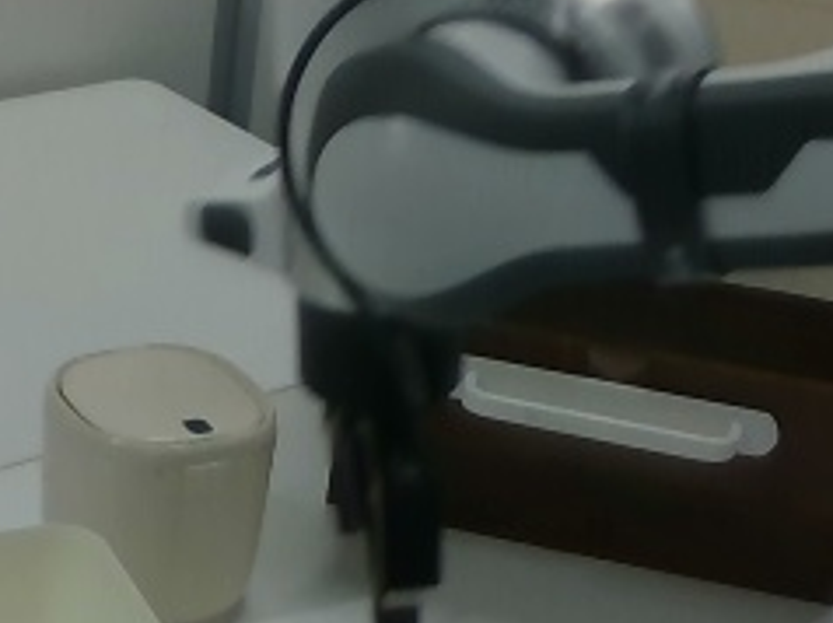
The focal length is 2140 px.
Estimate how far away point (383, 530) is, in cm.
92.0
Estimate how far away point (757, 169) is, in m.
0.663
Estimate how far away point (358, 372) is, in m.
0.915
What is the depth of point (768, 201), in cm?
66.6
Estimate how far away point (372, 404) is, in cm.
92.2
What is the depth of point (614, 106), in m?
0.685
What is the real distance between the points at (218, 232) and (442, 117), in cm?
22.5
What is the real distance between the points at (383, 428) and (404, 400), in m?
0.016
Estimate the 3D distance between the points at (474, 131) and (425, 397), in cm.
22.4
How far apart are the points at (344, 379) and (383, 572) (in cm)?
8.5
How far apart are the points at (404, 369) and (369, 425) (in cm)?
3.6
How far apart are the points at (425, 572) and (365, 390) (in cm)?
8.4
